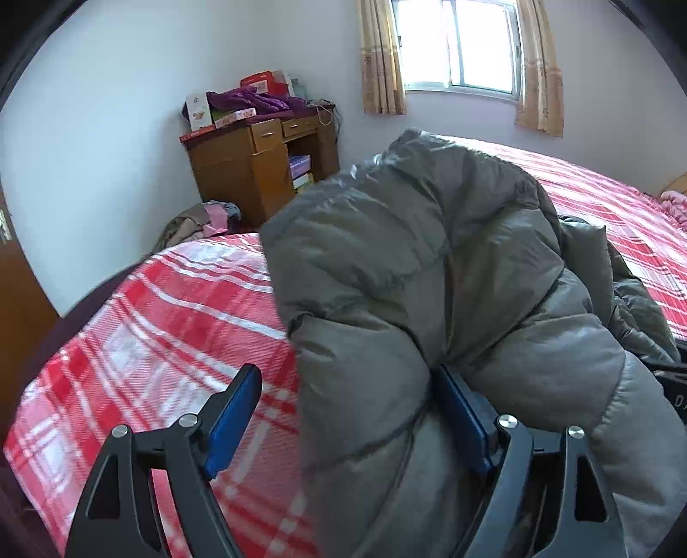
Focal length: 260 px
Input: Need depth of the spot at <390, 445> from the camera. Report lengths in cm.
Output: around 7.9 cm
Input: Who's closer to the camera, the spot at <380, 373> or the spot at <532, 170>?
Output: the spot at <380, 373>
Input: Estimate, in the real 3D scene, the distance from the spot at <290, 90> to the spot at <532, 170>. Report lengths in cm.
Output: around 197.2 cm
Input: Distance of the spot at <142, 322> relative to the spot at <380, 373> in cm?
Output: around 26.2 cm
